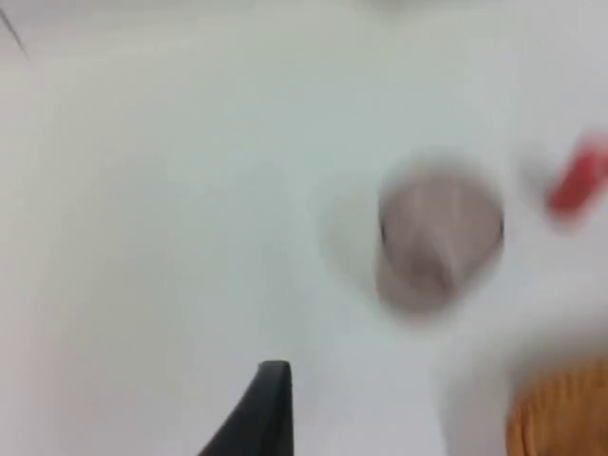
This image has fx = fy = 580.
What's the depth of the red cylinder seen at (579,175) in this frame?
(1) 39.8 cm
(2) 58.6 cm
1
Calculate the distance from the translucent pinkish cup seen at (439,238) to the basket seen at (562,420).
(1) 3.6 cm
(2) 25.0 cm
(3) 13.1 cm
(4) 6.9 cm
3
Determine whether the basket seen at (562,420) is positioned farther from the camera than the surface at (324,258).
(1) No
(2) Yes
1
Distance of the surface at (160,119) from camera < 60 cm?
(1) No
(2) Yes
2
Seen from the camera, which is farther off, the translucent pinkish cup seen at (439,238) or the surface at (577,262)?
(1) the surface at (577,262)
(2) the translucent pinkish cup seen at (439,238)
1
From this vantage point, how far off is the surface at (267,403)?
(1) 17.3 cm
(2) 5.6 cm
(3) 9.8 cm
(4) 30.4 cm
3
